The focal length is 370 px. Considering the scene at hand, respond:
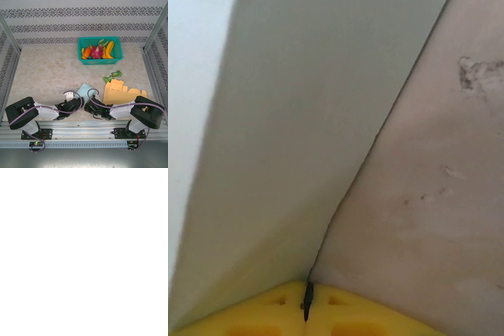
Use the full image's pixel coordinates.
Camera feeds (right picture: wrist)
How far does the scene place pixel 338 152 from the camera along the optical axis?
0.237 ft

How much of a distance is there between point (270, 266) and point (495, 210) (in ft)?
0.15

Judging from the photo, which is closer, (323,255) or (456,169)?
(456,169)

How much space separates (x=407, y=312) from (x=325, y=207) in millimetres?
28

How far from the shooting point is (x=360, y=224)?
0.08 m

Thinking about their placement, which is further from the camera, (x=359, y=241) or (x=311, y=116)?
(x=359, y=241)

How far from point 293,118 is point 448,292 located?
4.5 cm

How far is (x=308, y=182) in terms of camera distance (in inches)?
2.82

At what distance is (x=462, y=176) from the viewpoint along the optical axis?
0.227ft

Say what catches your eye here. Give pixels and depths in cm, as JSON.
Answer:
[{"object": "paper box", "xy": [286, 73], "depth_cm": 5.4}]

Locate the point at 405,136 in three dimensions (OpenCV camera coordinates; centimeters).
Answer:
(1.4, -0.6, 7.5)

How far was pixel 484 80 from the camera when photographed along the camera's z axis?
0.214 ft

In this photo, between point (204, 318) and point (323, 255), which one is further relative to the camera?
point (323, 255)

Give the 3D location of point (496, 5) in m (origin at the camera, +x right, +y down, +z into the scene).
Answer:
(0.027, -0.027, 0.063)

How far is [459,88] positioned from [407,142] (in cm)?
1.4

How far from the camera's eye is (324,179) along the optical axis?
0.245 feet

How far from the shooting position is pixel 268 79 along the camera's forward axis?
2.08 inches

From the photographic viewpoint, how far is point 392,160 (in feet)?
0.25
